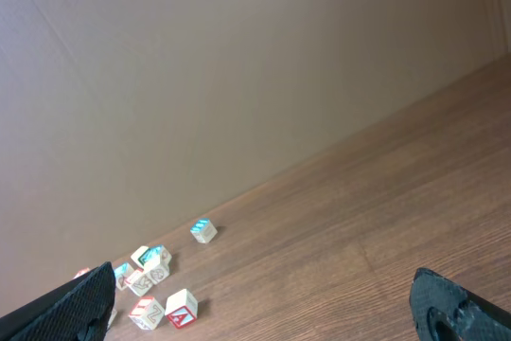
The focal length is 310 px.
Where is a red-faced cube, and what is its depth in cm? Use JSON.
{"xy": [183, 304], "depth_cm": 37.7}
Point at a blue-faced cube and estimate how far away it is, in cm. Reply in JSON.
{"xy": [203, 231], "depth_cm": 54.0}
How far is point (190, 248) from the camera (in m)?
0.555
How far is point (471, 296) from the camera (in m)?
0.072
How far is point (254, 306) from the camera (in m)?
0.358
